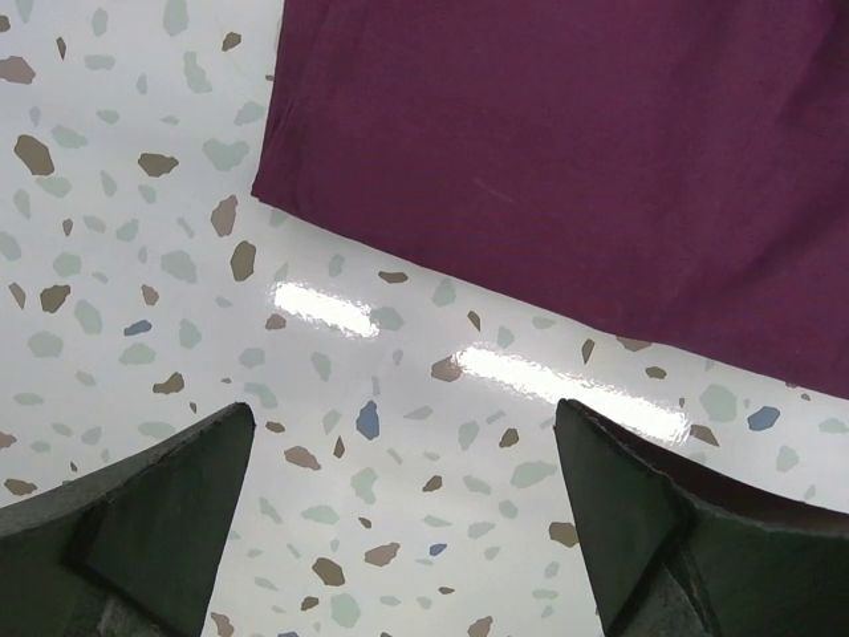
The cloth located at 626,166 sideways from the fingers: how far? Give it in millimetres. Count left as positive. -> -94
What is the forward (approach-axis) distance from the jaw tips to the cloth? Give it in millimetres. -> 119
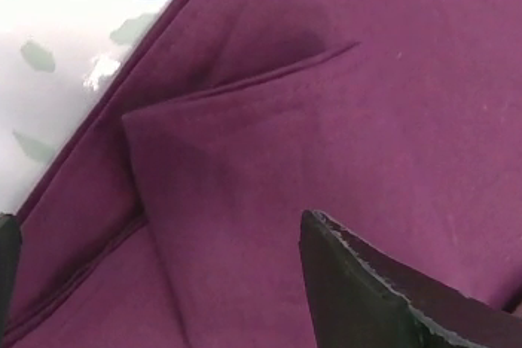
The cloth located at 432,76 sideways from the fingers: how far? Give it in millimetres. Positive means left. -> -99
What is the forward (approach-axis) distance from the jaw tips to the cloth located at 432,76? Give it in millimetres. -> 77
